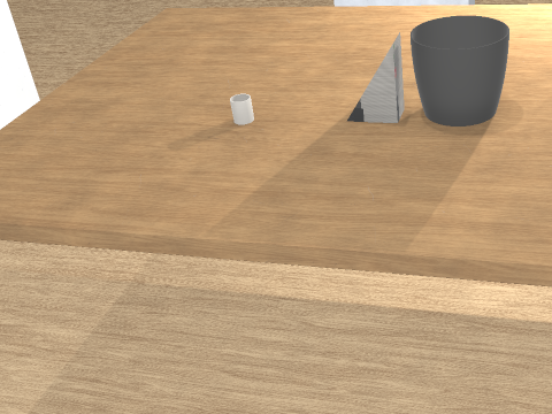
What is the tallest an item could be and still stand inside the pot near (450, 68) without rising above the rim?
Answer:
11.3 cm
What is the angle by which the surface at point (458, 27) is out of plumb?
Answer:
2°
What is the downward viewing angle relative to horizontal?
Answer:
31°
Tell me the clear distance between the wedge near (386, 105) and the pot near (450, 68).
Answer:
1.5 cm
